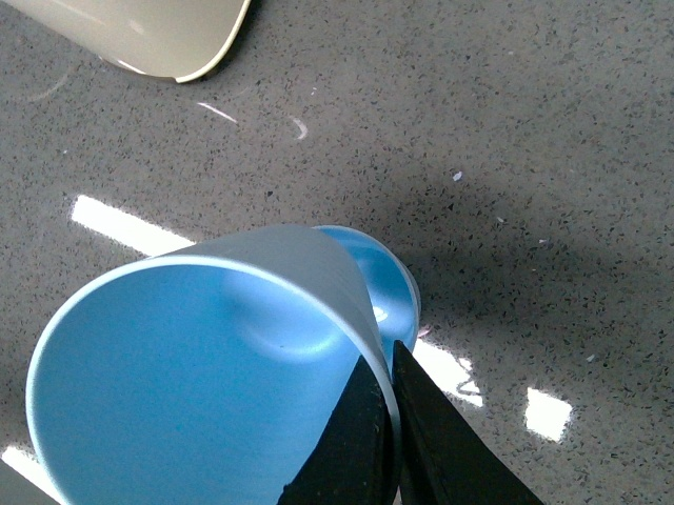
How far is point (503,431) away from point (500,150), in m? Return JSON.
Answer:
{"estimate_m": 0.156}
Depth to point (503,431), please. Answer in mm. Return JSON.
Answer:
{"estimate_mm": 230}
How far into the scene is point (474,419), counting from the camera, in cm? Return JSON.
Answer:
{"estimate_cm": 23.5}
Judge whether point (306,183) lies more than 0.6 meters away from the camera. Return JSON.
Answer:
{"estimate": false}
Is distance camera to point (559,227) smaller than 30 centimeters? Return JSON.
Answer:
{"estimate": true}
